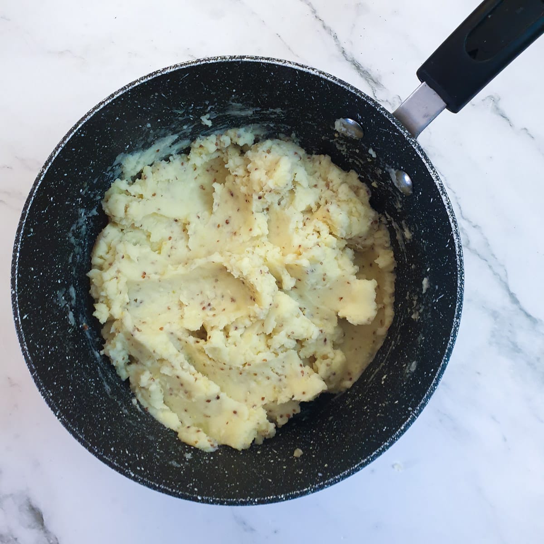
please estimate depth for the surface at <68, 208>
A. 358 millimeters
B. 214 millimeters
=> A
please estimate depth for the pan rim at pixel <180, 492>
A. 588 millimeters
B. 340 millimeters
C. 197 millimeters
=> B
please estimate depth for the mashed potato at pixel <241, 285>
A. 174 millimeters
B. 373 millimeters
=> B
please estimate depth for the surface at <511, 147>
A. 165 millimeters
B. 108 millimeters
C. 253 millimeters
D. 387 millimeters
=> D
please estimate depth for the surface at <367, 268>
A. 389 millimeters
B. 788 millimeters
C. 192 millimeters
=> A
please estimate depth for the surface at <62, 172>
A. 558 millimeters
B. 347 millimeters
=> B
